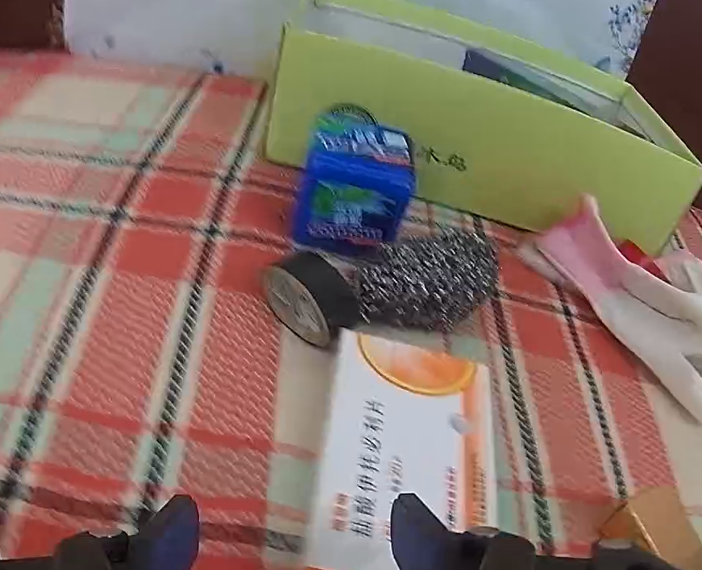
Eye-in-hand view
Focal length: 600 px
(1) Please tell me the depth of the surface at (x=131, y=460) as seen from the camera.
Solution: ~20cm
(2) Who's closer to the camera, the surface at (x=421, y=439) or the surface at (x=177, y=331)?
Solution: the surface at (x=421, y=439)
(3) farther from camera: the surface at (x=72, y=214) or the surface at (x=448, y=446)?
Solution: the surface at (x=72, y=214)
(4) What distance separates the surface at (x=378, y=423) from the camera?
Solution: ~22cm
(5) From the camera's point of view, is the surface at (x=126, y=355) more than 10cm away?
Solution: yes
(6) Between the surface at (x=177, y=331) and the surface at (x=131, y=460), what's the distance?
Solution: ~7cm
